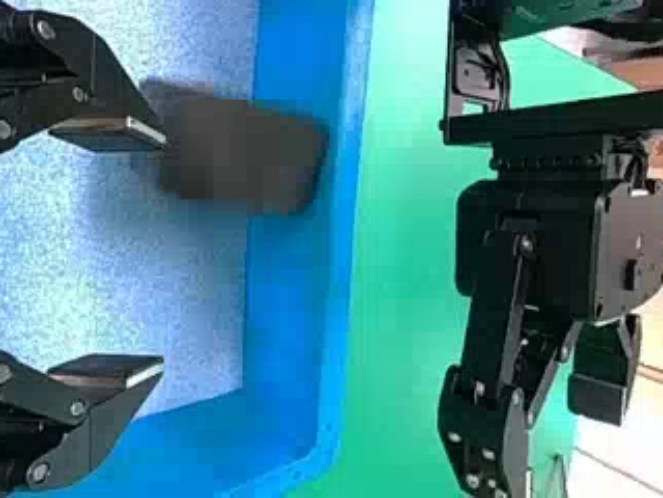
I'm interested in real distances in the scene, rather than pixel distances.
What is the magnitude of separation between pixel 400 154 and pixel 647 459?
185.0 cm

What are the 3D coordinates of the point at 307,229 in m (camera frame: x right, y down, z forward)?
(-0.015, -0.012, 0.284)

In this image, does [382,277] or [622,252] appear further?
[382,277]

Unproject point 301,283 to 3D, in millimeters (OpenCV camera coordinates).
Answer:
(-19, 22, 293)

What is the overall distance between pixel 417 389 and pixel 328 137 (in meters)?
0.35

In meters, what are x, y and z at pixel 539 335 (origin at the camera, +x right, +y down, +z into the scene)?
(0.077, 0.032, 0.160)

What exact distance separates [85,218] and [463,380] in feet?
0.76

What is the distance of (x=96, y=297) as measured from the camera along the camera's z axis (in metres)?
0.28

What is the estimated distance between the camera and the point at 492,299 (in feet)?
0.49

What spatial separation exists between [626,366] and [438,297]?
1.008 ft

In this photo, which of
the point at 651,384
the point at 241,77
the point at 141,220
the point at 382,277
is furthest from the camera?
the point at 651,384

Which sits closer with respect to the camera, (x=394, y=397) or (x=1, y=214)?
(x=1, y=214)

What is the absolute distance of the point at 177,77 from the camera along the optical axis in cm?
28.4

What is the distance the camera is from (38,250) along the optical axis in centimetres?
25.6

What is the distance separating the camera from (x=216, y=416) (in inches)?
12.67

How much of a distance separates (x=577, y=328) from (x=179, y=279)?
9.67 inches

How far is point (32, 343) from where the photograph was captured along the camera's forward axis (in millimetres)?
262

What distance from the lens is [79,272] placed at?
27.1 centimetres

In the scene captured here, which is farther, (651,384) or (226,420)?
(651,384)

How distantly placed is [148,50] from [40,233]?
0.12m

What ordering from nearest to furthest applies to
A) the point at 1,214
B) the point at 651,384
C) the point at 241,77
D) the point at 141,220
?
the point at 1,214, the point at 141,220, the point at 241,77, the point at 651,384

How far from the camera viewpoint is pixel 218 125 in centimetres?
24.1

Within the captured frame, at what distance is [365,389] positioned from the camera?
459 millimetres
